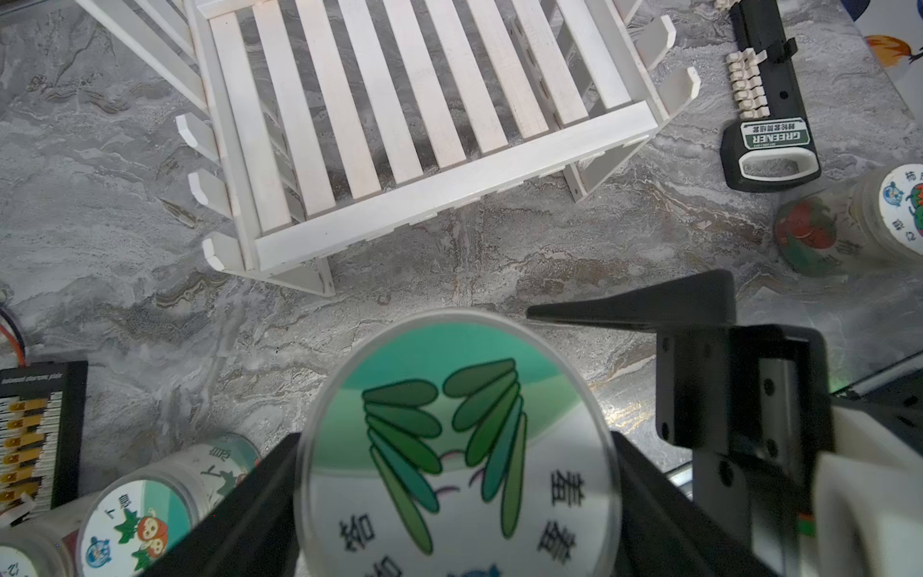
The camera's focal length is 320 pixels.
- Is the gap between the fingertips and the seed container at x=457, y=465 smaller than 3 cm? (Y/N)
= Y
